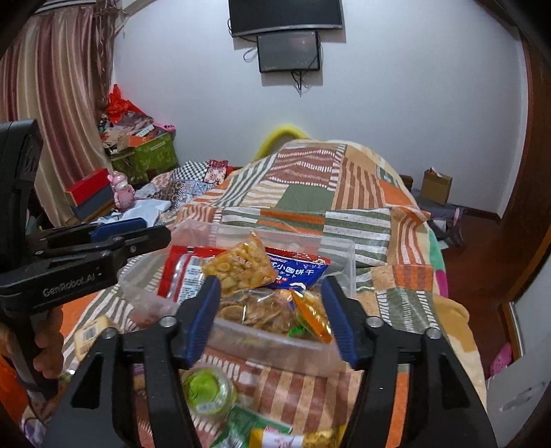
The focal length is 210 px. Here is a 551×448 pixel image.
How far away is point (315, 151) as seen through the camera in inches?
22.59

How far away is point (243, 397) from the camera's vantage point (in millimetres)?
160

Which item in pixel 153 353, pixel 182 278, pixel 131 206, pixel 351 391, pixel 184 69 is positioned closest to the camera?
pixel 153 353

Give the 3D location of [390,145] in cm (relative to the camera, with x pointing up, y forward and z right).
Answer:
(58.7, 124.9, 85.3)

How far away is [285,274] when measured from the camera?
0.856 ft

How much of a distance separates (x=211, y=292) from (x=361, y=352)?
0.07 m

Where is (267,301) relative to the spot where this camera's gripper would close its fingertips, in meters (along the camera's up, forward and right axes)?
(-0.034, 0.071, -0.003)

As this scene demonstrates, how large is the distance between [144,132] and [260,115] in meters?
1.01

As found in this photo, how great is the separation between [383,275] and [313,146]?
46.6 centimetres

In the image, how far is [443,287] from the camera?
1.013ft

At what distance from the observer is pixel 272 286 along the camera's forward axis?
0.704 ft

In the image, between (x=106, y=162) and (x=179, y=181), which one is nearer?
(x=179, y=181)

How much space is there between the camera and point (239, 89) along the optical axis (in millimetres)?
1281

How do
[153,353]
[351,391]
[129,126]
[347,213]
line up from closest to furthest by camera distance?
[153,353] < [351,391] < [347,213] < [129,126]

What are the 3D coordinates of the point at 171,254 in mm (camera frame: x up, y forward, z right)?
(-35, 270, -135)

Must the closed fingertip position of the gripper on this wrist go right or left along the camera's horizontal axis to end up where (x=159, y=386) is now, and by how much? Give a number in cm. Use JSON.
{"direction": "left", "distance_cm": 3.4}

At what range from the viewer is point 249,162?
162.7cm

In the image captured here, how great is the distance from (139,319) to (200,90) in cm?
165.7

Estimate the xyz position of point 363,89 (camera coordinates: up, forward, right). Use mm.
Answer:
(907, 1070, 615)

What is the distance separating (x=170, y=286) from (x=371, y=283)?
0.27 meters

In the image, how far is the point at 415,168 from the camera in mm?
1277

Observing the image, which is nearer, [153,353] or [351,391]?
[153,353]

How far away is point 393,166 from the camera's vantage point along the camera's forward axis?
4.369ft

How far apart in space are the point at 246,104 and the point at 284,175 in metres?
1.14

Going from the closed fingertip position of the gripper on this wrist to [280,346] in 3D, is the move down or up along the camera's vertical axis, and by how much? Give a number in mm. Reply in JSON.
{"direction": "down", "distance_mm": 60}

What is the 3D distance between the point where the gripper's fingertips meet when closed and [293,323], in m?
0.07

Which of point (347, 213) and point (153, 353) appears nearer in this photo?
point (153, 353)
